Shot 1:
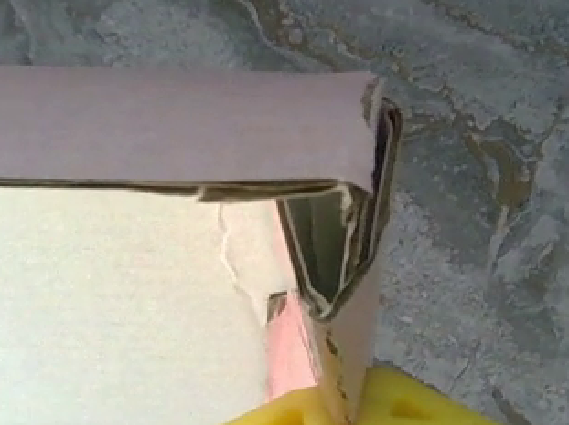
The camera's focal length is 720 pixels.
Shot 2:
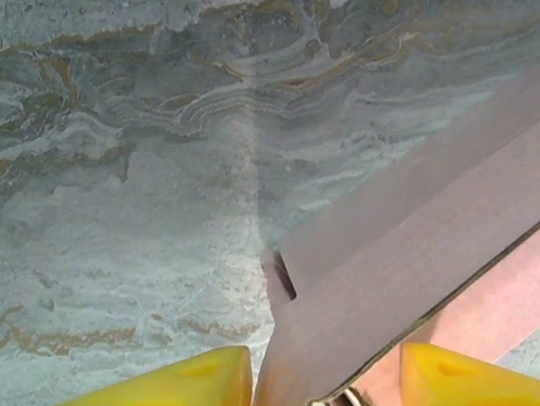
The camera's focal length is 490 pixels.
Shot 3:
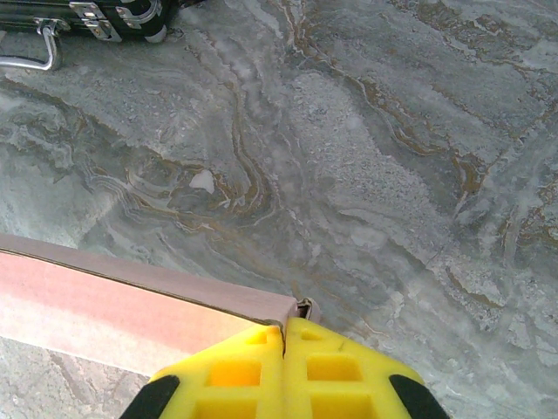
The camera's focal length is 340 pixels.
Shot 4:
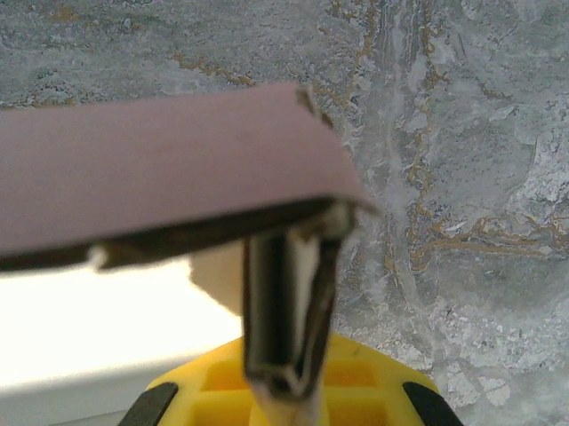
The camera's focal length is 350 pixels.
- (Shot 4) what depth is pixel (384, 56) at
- About 15 cm.
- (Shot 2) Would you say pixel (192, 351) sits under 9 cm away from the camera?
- No.
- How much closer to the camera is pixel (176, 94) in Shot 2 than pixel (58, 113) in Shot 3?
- 9 cm.
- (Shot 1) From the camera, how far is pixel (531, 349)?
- About 21 cm.
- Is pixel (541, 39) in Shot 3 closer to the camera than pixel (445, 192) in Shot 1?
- No.
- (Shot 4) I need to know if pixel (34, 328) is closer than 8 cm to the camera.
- No.
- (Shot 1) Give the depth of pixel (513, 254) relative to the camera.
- About 22 cm.
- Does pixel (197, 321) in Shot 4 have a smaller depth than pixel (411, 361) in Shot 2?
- No.
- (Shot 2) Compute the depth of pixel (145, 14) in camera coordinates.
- About 22 cm.
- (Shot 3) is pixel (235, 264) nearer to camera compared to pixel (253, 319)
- No.
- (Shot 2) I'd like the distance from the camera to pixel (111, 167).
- About 22 cm.
